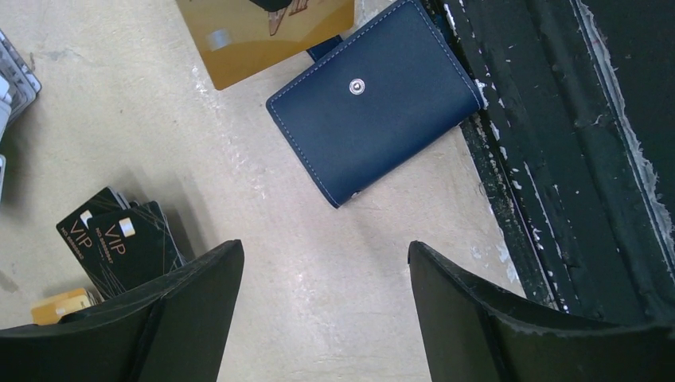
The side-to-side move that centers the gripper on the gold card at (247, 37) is 36 millimetres to the left.
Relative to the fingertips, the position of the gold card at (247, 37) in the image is higher.
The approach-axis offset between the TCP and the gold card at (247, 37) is 79 millimetres.
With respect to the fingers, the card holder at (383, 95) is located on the right.
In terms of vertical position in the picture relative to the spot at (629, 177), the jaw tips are further down.
